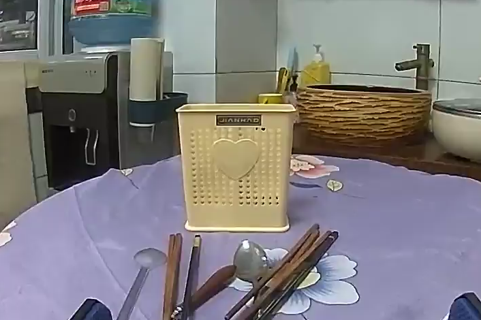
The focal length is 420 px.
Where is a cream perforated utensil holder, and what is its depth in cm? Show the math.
Position in the image: (234, 147)
Edges: (182, 167), (289, 168)
Apparent size = √((289 − 182)² + (168 − 167)²) = 107 px
True size ≈ 13.1 cm
Depth = focal length × true size ÷ apparent size = 420 × 13.1 ÷ 107 = 51.4 cm
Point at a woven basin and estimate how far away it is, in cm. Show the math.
Position in the image: (340, 113)
Edges: (362, 144), (364, 85)
Apparent size = √((364 − 362)² + (144 − 85)²) = 59 px
True size ≈ 15.0 cm
Depth = focal length × true size ÷ apparent size = 420 × 15.0 ÷ 59 = 106.8 cm
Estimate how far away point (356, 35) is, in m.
1.377
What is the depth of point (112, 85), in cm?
101.0
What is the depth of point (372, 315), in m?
0.341
